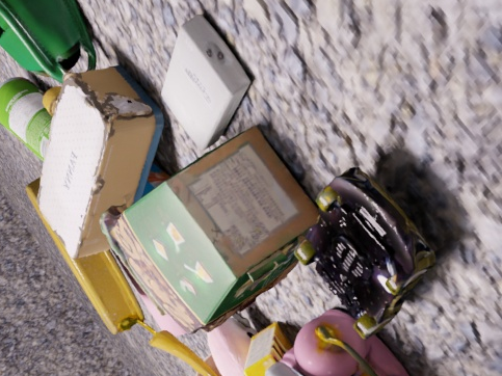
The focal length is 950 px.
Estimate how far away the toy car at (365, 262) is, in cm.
53.3
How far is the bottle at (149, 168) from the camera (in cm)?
96.2
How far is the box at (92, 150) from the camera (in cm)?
86.3
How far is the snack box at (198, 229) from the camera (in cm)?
65.6
